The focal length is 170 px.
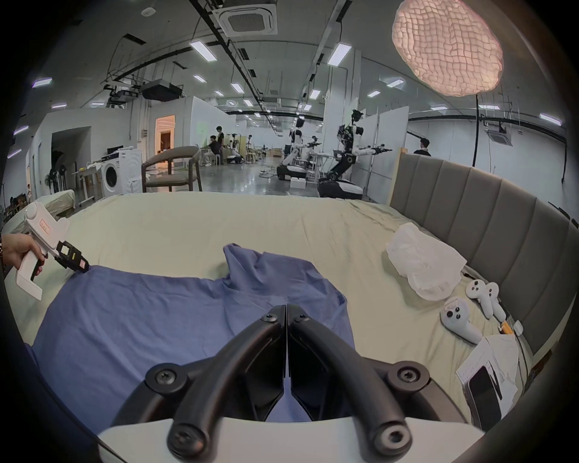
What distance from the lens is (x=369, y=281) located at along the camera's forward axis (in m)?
0.343

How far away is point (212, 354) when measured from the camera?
17.6cm

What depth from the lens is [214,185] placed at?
326.1 centimetres

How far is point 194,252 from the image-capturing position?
0.372m

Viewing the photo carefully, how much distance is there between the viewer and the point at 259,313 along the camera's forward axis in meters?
0.254

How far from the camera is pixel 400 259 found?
0.358 m

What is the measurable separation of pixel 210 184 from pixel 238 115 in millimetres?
5171

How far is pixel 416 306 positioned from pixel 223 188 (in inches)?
129.90

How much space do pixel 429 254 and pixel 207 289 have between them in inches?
20.08

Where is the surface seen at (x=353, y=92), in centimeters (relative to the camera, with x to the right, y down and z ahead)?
(218.6, -475.8, 431.4)

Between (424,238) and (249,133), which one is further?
(249,133)

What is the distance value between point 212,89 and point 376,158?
737.2 centimetres

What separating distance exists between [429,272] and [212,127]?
8.279 meters

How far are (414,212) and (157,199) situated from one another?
1.323 meters

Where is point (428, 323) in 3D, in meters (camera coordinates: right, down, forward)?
(0.272, 0.179, 0.230)

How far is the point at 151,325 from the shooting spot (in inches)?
7.24

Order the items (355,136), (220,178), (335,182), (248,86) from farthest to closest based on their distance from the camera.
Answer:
(248,86), (220,178), (335,182), (355,136)

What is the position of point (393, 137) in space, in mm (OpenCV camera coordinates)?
(1674, -1519, 2155)

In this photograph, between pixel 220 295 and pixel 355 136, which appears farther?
pixel 355 136

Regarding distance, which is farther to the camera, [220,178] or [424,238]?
[220,178]

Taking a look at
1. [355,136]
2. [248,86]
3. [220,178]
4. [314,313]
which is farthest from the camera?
[248,86]

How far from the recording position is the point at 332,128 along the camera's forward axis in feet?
16.434

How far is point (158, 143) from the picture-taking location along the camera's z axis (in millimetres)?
5340
